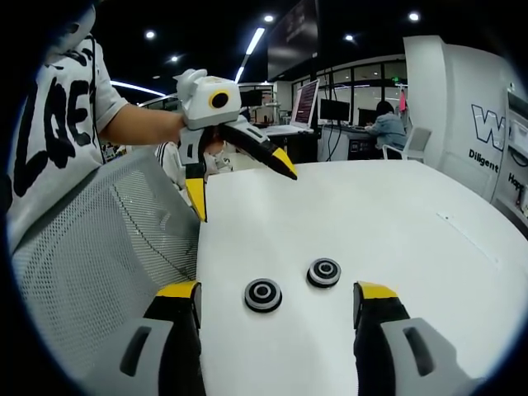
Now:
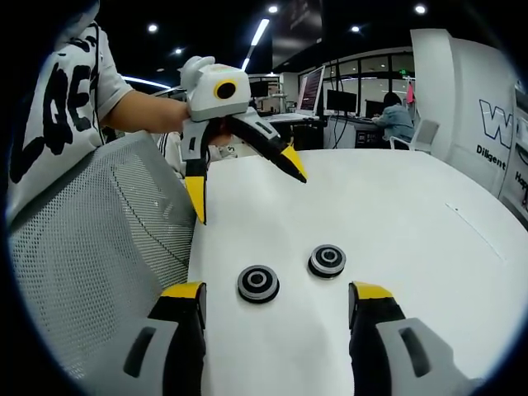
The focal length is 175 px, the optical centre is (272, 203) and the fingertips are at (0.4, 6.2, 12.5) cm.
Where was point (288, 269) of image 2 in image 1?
[288, 281]
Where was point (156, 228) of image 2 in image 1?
[157, 240]
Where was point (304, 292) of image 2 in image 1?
[303, 301]
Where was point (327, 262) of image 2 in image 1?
[324, 274]
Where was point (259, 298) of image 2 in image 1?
[265, 308]
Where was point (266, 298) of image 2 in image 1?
[270, 307]
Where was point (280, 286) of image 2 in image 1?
[282, 297]
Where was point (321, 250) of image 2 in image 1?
[318, 263]
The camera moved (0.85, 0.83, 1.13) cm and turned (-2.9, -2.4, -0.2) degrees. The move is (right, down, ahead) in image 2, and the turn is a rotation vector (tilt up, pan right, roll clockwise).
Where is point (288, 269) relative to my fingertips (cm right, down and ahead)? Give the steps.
Match in image 1: (288, 281)
Lens distortion: small
Without the rotation = (288, 281) rotated by (2.9, 2.4, 0.2) degrees = (295, 271)
Shift in x = 295 − 288 = 7 px, too small to triangulate
Depth by eye ≈ 20.0 cm
Right of the camera ≈ 1.9 cm
Down from the camera ≈ 7.9 cm
Offset = (right, down, depth) − fingertips = (1.9, 7.9, 20.0) − (0.4, 6.2, 12.5) = (1.5, 1.7, 7.5) cm
Would closing now pinch that exact spot? no
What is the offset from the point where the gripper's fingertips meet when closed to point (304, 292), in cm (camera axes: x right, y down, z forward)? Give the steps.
Match in image 1: (303, 301)
Lens distortion: too large to triangulate
Depth by eye ≈ 17.1 cm
Right of the camera ≈ 3.4 cm
Down from the camera ≈ 9.7 cm
Offset = (right, down, depth) − fingertips = (3.4, 9.7, 17.1) − (0.4, 6.2, 12.5) = (3.0, 3.5, 4.6) cm
Would closing now pinch that exact spot? no
